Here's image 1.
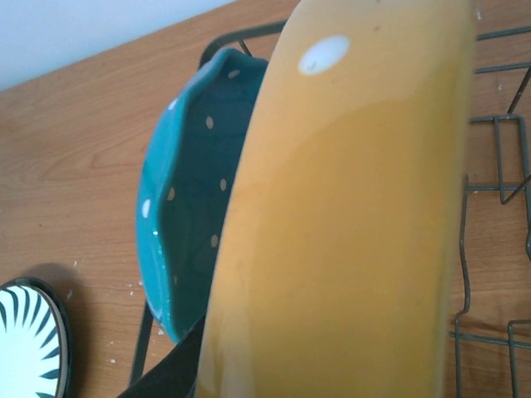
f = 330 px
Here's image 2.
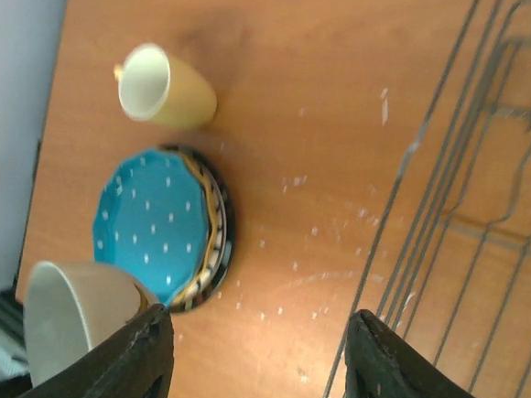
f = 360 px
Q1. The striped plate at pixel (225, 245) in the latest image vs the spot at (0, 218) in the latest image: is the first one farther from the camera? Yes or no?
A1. no

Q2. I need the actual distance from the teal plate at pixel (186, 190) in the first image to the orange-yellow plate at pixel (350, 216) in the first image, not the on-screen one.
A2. approximately 0.10 m

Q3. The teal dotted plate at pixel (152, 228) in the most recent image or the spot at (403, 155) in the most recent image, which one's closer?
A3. the spot at (403, 155) in the most recent image

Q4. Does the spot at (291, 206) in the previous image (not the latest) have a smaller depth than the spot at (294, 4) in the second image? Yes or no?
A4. yes

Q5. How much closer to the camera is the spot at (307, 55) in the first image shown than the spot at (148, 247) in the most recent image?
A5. 0.37 m

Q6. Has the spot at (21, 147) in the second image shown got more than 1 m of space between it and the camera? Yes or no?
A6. no

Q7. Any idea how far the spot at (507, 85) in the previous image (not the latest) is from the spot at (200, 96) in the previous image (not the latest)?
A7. approximately 0.26 m

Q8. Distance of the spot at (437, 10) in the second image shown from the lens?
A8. approximately 0.35 m

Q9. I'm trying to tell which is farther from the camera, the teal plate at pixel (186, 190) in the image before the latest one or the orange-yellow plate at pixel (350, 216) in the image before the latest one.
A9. the teal plate

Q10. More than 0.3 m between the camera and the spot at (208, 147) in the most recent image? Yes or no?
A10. yes

